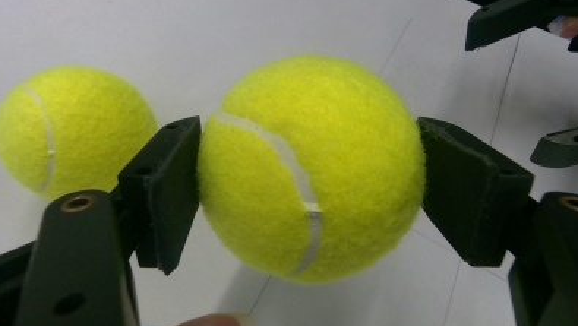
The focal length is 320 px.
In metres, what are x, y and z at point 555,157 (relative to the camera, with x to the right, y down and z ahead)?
(0.121, -0.003, 0.145)

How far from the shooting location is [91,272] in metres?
0.053

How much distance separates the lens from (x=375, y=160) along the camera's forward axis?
6.4 centimetres

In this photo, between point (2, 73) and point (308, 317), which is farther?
point (2, 73)

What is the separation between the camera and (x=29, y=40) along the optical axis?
219 mm

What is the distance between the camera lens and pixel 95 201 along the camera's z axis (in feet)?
0.233

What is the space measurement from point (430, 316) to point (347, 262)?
13.2 cm

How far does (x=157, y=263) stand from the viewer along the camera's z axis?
7.6 cm

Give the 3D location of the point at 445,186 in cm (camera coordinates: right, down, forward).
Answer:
(4.2, 0.6, 8.6)

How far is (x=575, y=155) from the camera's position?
0.141m

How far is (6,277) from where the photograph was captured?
0.062 meters

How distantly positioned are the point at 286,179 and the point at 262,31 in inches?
8.70

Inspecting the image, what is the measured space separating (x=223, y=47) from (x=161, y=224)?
196 mm

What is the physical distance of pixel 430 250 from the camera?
18.6 cm

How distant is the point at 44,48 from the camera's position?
217mm

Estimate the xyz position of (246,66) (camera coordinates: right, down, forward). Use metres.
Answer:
(-0.031, -0.071, 0.233)

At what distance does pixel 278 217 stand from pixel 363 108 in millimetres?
28

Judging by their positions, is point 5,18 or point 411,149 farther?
point 5,18

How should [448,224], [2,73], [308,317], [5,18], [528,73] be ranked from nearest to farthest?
[448,224]
[308,317]
[2,73]
[5,18]
[528,73]

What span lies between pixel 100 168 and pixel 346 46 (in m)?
0.203

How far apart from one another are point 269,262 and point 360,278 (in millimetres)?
118

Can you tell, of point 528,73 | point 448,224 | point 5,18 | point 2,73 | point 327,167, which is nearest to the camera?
point 327,167

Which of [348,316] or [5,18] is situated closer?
[348,316]
